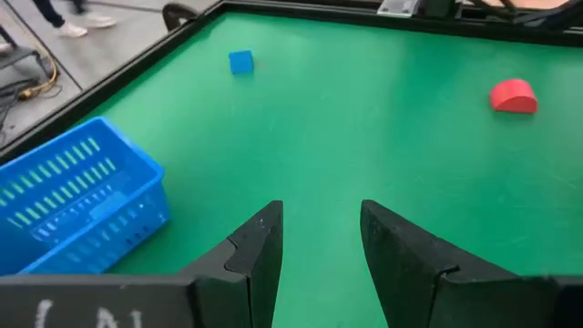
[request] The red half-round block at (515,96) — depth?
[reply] 287 millimeters
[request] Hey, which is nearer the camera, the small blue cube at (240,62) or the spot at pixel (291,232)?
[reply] the spot at pixel (291,232)
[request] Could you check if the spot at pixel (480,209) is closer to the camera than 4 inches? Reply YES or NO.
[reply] NO
